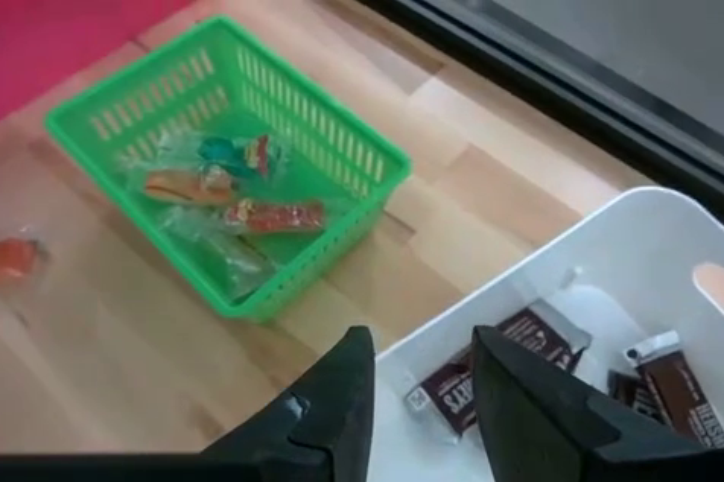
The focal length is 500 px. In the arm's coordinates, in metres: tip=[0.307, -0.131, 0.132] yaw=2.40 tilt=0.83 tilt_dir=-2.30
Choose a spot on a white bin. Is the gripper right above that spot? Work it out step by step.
White bin: pixel (610, 271)
Going straight down, the gripper lands at: (412, 443)
Offset right in the image ≈ 0.103 m
Offset up in the image ≈ 0.082 m
Image right, in the arm's axes = (cos(yaw), sin(yaw)) = (cos(2.40), sin(2.40)) = (-0.737, 0.675)
Image up, in the arm's axes = (-sin(yaw), cos(yaw)) = (-0.675, -0.737)
Move = offset right · image right + offset up · image up = 0.103 · (-0.737, 0.675) + 0.082 · (-0.675, -0.737) = (-0.131, 0.009) m
Target = tip + move = (0.307, -0.131) + (-0.131, 0.009) = (0.176, -0.122) m
Length of the move = √((-0.131)² + 0.009²) = 0.131 m
Lined up (within 0.02 m)? 0.131 ≥ 0.02, so no
